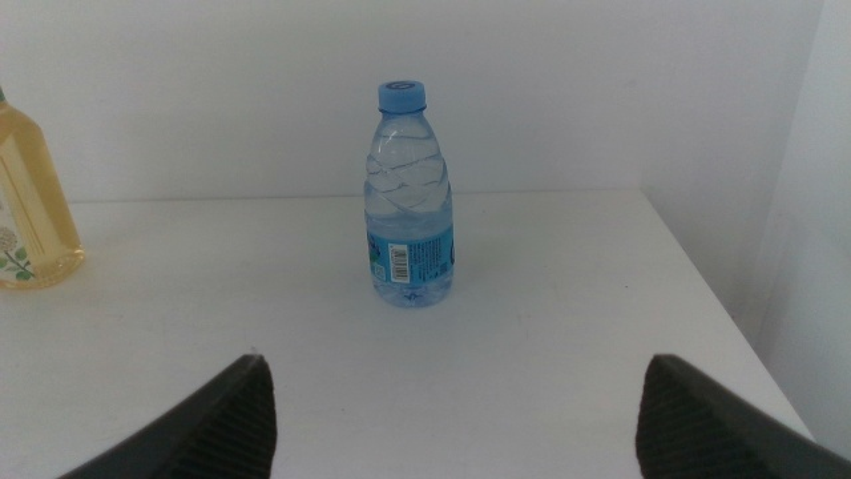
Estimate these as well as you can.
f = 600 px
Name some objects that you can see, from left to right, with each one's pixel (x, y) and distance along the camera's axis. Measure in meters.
- yellow liquid bottle: [40, 246]; 0.501 m
- blue plastic water bottle: [407, 189]; 0.416 m

